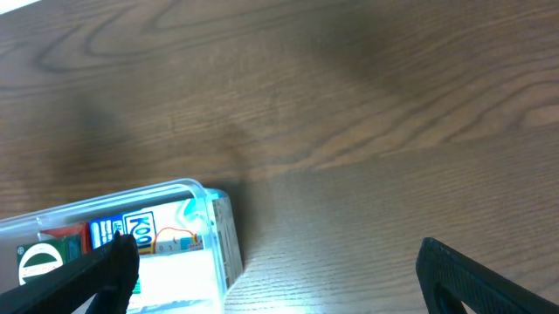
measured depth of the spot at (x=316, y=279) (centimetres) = 32.0
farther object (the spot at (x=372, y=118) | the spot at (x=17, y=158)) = spot at (x=17, y=158)
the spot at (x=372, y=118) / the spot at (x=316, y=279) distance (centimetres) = 19.5
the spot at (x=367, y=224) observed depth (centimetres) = 31.6
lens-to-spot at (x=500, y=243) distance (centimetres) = 28.8
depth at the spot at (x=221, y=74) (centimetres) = 37.2
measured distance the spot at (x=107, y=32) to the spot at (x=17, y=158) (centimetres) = 23.6
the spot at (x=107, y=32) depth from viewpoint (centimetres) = 41.8
